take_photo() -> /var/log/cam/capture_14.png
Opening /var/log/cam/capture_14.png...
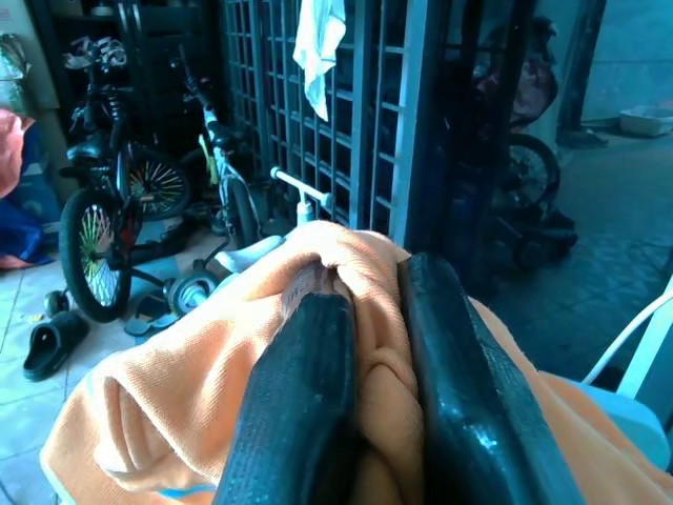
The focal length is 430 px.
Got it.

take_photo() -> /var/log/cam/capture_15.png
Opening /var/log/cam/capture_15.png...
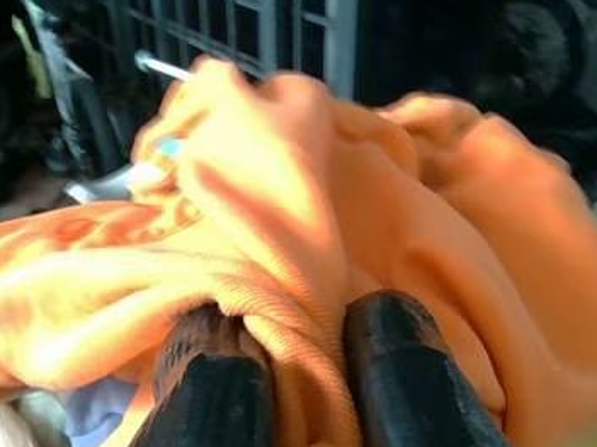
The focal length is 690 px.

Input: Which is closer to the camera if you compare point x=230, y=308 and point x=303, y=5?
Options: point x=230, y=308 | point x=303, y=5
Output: point x=230, y=308
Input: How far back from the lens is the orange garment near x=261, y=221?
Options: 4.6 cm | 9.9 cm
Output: 9.9 cm
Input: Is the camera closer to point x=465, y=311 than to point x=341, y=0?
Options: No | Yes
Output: Yes
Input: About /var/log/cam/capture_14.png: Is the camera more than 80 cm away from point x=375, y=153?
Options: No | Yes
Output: Yes
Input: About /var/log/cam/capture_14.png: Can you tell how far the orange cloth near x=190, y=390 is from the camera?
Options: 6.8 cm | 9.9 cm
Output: 9.9 cm
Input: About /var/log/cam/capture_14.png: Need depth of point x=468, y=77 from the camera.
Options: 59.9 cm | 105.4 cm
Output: 105.4 cm
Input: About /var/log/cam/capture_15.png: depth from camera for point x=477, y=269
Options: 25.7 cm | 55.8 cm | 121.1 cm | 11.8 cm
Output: 11.8 cm
